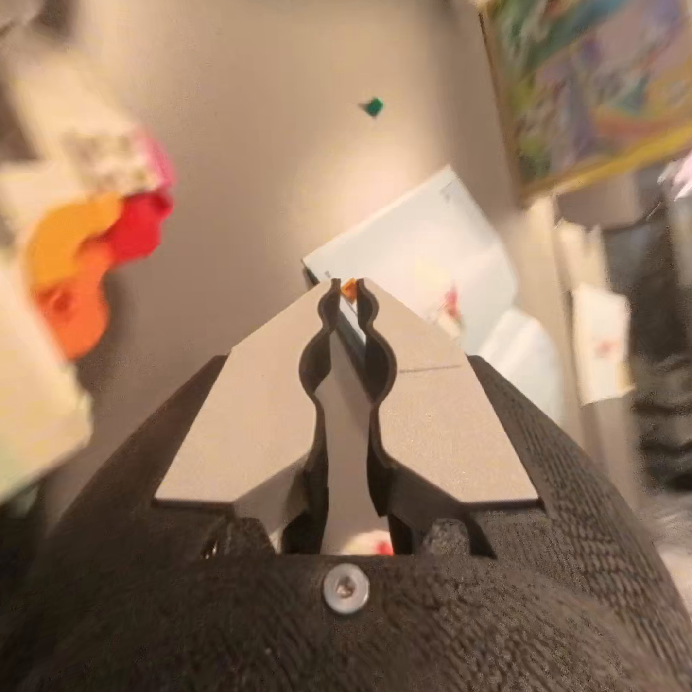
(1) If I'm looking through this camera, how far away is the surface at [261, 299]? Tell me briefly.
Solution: Estimated at 0.166 m.
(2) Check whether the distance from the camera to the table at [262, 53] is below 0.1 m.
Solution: nope
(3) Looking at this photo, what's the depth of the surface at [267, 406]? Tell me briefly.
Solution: About 0.084 m.
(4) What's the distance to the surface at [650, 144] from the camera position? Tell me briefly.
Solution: Somewhere near 0.282 m.
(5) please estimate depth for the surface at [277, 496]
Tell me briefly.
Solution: The depth is 0.070 m.
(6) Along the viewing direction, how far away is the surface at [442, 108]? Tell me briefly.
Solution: It's roughly 0.286 m from the lens.
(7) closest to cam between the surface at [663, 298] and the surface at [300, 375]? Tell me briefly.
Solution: The surface at [300, 375], it seems.
